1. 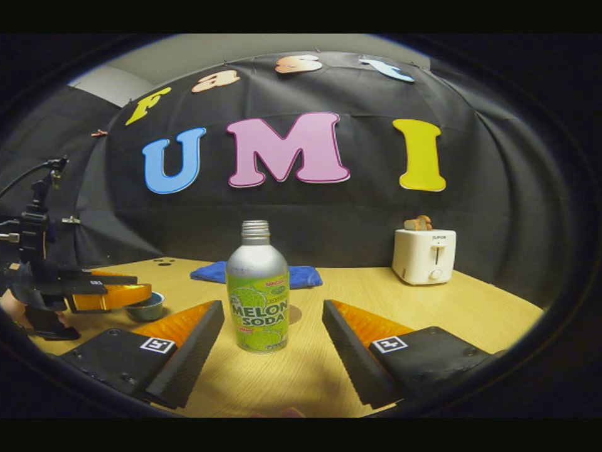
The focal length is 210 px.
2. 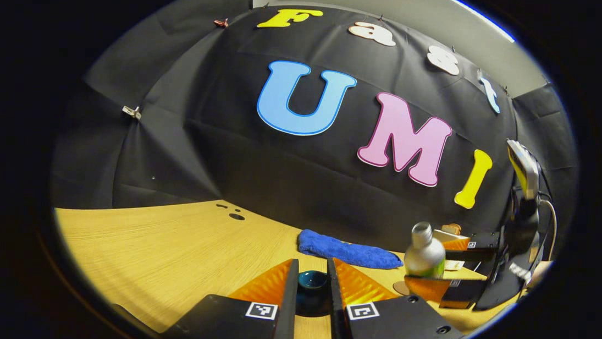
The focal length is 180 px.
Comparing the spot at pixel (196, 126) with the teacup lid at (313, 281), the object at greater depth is the spot at pixel (196, 126).
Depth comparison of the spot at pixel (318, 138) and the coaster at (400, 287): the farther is the spot at pixel (318, 138).
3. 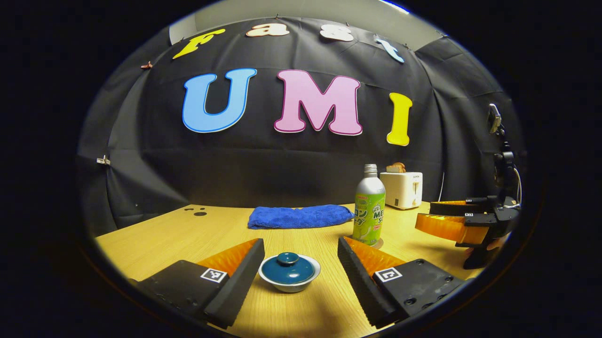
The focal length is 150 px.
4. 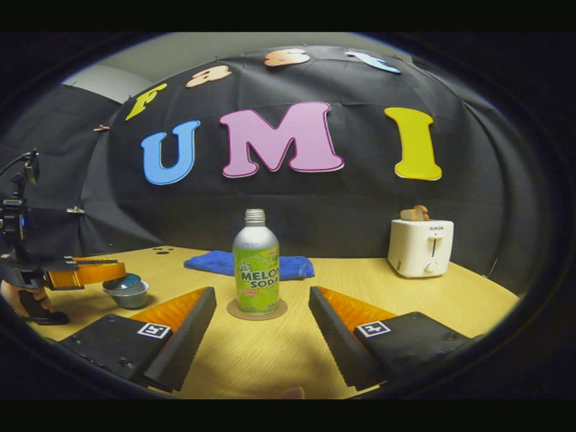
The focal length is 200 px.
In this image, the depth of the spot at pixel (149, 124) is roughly 596 mm.
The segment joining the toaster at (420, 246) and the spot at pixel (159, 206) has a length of 892 mm.
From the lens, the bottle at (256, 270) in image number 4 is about 253 mm away.
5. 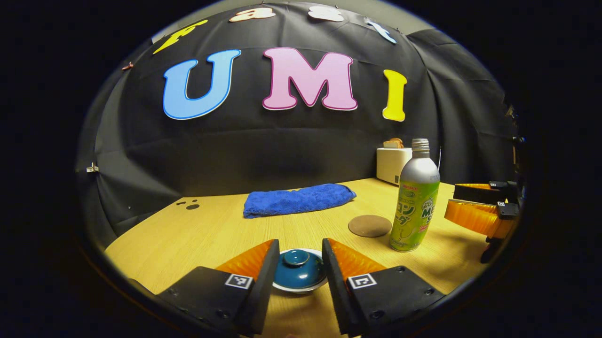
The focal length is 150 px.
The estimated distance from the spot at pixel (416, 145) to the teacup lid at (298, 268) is 215 mm.
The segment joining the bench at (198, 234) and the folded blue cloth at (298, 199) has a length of 278 mm.
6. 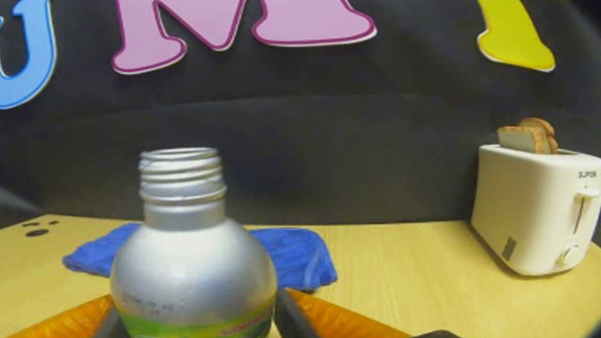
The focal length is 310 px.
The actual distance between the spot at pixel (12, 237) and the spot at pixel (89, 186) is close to 241 mm.
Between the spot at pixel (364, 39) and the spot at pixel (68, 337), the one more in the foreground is the spot at pixel (68, 337).
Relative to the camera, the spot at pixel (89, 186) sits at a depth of 468 mm.
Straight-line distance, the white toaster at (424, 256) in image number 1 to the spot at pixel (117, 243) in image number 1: 1063 mm.
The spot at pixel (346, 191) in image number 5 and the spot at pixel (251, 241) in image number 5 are 310 mm apart.
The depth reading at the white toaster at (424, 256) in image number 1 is 421 mm.
